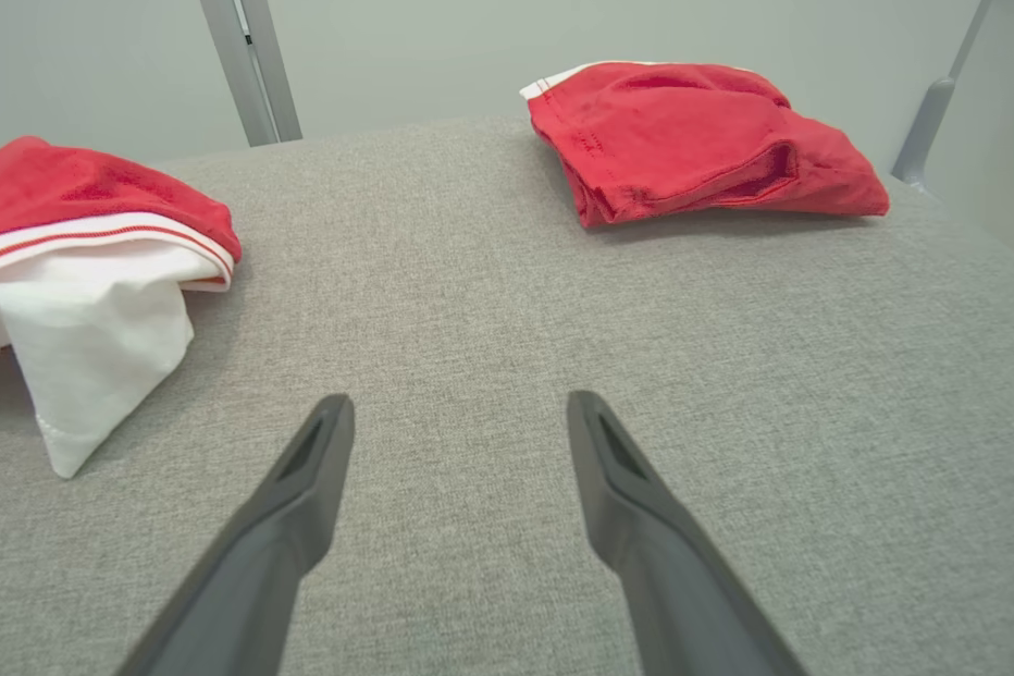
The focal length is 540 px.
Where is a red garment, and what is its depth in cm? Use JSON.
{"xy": [680, 137], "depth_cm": 25.8}
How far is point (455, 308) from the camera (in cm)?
23.3
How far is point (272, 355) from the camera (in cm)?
22.0
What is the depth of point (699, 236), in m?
0.260
